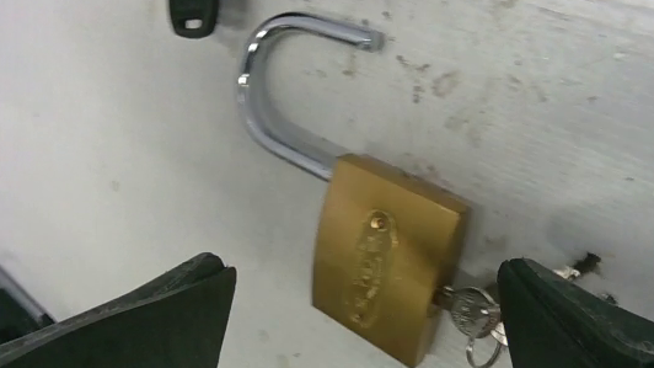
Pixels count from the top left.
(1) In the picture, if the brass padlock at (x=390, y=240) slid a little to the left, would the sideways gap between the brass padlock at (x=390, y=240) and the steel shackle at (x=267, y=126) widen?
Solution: no
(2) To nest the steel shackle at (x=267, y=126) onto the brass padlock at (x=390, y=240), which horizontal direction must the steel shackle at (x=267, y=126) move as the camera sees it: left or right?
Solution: right
